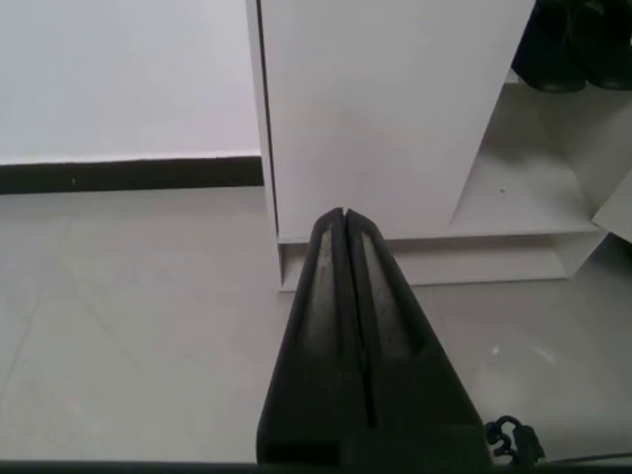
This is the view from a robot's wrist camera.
Quick sanity check: the spot at (560,421) more than 43 inches out from the camera? Reply YES or NO. NO.
dist the spot at (443,177) to the slippers at (581,48)? (in inches) Close to 8.1 inches.
Can you tell how far the slippers at (581,48) is from the camera? (in inches) Close to 19.1 inches.
The spot at (162,45) is how far from the camera? (in inches) I'd say 24.4 inches.
The spot at (55,79) is how far from the camera? (in inches) About 25.3 inches.
Which one is more distant from the lens: the spot at (306,153) or the spot at (549,370)? My answer is the spot at (549,370).
is the camera less than 10 inches away from the spot at (628,120)
Reply YES or NO. NO.
Let me know the depth of the spot at (443,177). (in inches) 20.0 inches.
